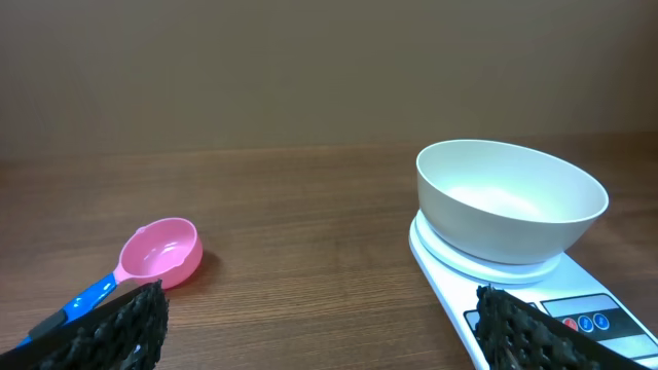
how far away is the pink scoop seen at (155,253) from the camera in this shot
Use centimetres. 34.7 cm.
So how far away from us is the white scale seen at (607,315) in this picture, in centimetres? 27.9 cm.
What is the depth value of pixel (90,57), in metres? 0.505 m.
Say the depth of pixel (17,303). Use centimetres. 30.4 cm.
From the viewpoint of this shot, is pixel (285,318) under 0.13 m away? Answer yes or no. No.
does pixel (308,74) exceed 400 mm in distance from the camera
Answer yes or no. Yes.
